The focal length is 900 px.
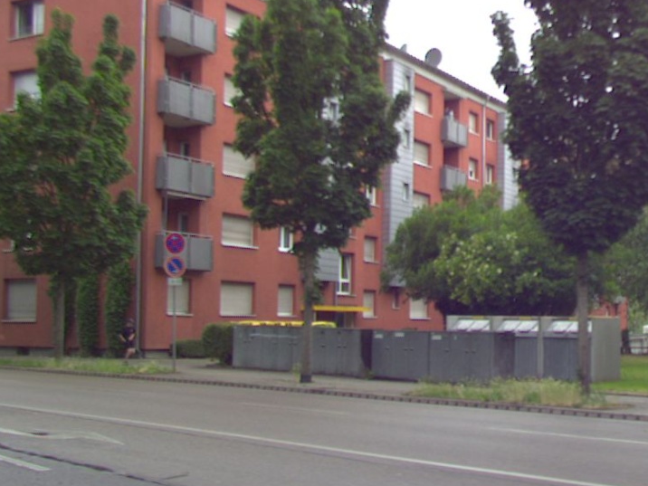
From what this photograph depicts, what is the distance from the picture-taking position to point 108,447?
39.1ft

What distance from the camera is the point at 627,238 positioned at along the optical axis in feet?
50.6

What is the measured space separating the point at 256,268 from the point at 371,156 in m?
17.4

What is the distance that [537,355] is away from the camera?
23.0 m

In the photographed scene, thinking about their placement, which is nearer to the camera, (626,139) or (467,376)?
(626,139)

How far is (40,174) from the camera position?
97.1ft

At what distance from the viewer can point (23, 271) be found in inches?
1240

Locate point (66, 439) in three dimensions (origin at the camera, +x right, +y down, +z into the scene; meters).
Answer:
(-3.37, 2.59, 13.10)

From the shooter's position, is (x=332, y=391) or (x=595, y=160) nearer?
(x=595, y=160)

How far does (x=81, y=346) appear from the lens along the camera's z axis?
1425 inches

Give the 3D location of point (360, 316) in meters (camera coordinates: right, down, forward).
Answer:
(1.80, 3.39, 43.25)

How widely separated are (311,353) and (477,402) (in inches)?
246

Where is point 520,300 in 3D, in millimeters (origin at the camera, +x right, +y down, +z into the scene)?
(6674, 1860, 30111)

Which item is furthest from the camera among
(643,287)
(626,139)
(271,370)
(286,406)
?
(643,287)

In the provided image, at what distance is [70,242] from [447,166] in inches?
1077

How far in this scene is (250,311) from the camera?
39.0 metres

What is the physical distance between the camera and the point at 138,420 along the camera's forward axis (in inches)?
618

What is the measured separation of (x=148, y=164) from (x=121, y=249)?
492 centimetres

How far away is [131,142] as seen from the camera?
35.7m

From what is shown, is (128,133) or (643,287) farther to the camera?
(643,287)

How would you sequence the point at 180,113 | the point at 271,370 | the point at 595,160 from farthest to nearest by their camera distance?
the point at 180,113 → the point at 271,370 → the point at 595,160

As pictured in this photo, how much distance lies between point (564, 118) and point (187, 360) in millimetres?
22373

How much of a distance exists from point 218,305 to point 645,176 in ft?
81.2
